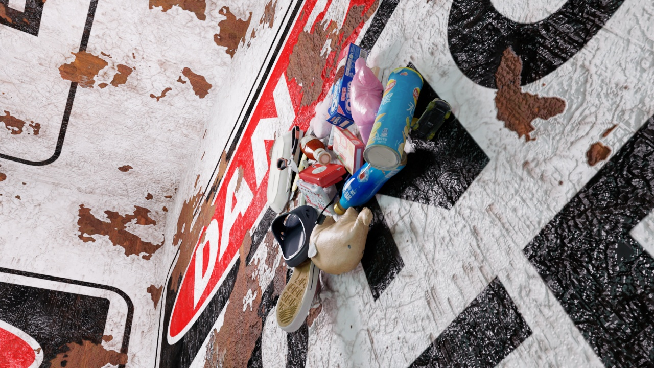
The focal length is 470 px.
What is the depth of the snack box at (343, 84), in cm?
114.4
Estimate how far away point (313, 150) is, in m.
1.221
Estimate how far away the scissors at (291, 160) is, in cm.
134.0
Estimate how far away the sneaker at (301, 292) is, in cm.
106.6
